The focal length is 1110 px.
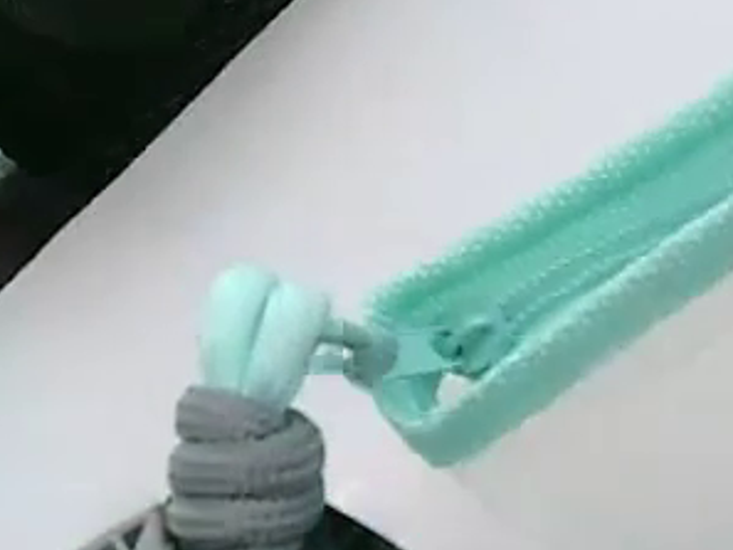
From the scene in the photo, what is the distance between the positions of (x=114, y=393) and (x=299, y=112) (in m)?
0.149

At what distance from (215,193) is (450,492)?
18.5 cm

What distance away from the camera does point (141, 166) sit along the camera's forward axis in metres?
0.533

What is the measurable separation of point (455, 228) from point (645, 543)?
0.441ft

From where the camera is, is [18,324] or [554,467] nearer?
[554,467]

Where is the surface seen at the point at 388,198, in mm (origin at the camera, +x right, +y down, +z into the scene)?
(8, -30, 441)

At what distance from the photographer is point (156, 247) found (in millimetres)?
507

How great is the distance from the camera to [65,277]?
53.7 centimetres

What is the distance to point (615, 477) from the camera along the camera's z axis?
0.356 meters

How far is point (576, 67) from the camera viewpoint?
41.5cm

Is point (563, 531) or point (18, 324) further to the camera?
point (18, 324)

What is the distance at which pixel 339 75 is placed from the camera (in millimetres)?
479

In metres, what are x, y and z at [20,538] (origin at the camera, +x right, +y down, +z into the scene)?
(-0.158, 0.121, 0.493)

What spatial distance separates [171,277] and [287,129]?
0.083 meters

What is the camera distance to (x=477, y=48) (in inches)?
17.42

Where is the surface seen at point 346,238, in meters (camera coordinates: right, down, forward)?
(-0.008, -0.015, 0.446)

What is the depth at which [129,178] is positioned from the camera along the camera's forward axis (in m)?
0.534

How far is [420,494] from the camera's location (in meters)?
0.390

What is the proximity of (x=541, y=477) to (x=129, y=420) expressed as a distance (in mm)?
195

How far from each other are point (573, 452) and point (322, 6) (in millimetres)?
237
